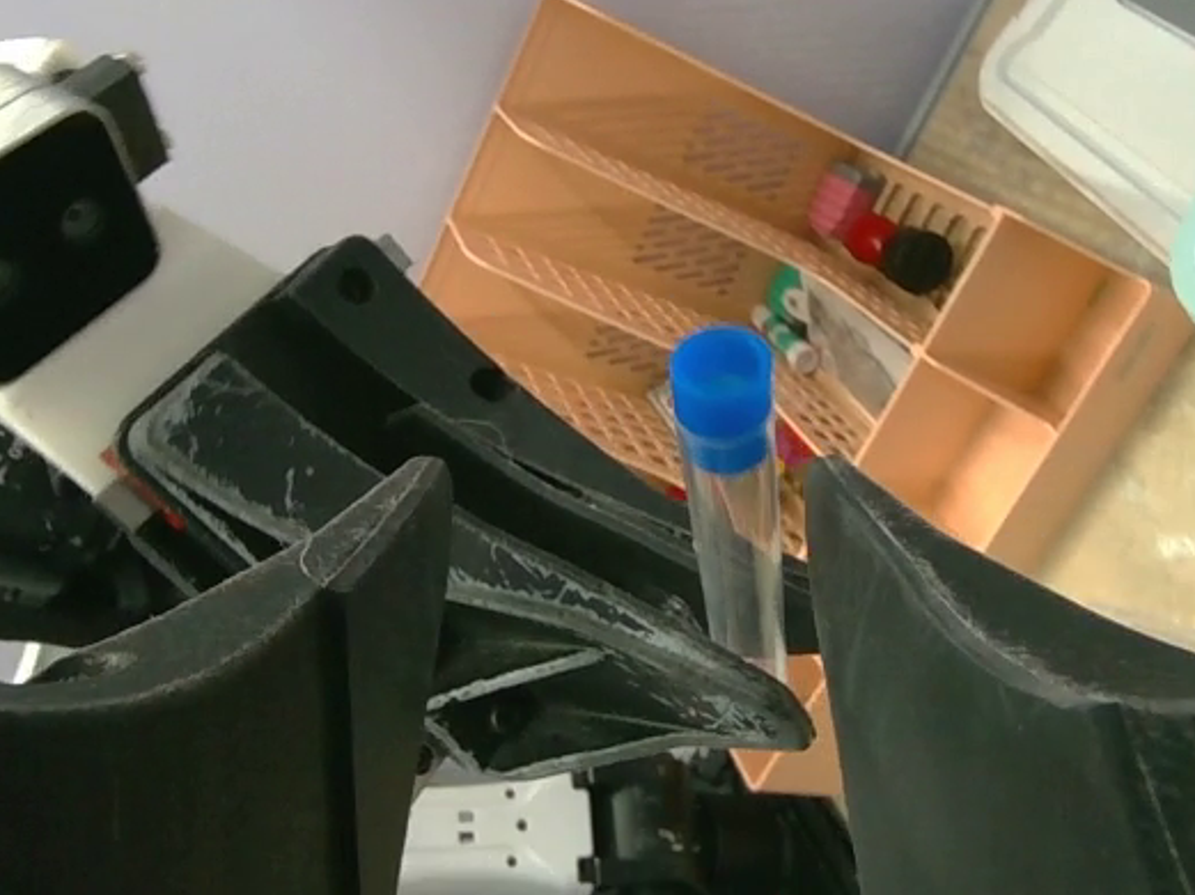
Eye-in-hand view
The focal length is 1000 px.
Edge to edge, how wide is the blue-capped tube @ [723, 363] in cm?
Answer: 1.2 centimeters.
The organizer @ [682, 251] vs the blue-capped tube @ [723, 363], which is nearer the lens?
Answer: The blue-capped tube.
